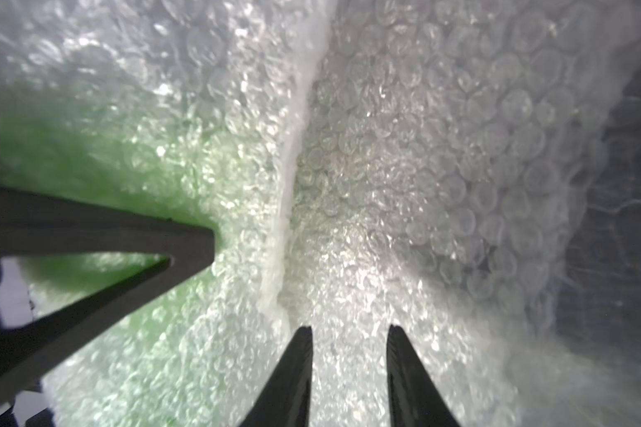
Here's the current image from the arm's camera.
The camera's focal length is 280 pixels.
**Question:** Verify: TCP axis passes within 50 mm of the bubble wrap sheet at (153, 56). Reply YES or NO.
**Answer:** NO

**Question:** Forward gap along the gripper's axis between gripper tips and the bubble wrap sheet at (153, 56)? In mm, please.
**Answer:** 25

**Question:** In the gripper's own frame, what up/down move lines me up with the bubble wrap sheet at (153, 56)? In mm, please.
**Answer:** up: 83

